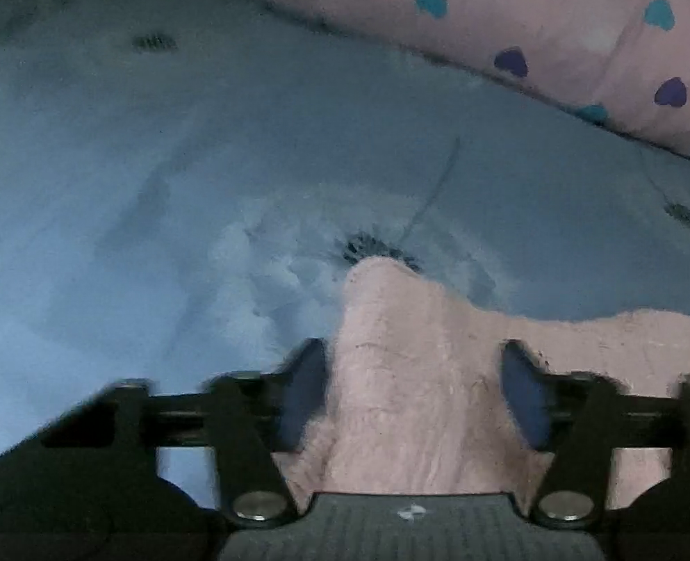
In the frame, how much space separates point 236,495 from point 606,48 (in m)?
0.59

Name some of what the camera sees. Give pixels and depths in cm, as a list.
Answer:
- pink heart-print pillow [555,3]: 47.6 cm
- blue bed sheet [69,211]: 27.2 cm

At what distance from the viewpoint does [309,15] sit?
611mm

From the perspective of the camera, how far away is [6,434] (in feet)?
0.56

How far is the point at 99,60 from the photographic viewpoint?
0.43 m

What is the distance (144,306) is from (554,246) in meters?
0.27

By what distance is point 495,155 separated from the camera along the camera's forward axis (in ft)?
1.43

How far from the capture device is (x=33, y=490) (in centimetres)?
6.1

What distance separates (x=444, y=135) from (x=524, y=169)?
7.8 cm

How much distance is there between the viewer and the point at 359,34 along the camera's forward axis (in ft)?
1.98

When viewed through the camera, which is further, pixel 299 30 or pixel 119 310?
pixel 299 30

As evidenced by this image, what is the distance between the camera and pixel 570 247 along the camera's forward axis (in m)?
0.35

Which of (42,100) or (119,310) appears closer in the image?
(119,310)

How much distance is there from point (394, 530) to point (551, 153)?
18.69 inches

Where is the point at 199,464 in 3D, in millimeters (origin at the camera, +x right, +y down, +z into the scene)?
(-55, 68, 180)

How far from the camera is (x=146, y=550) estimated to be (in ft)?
0.18

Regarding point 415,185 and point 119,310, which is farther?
point 415,185

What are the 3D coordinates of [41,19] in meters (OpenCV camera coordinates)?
(-0.383, -0.299, 0.494)
